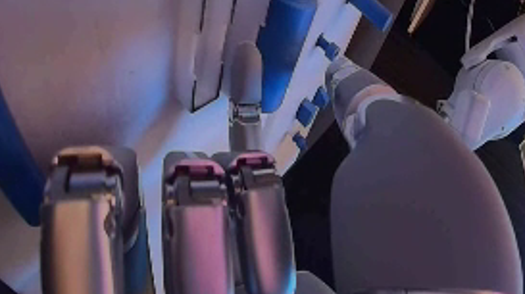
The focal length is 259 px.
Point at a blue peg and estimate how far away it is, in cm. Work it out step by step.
Location: (285, 43)
Edges: (259, 37), (301, 51)
Apparent span = sqrt((301 - 259)^2 + (51 - 37)^2) = 44 px
Real span: about 2.2 cm
Distance = focal length * real span / apparent span = 259 * 2.2 / 44 = 13.0 cm
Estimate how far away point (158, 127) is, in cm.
12.1
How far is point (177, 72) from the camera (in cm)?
11.0
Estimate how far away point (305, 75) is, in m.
0.245
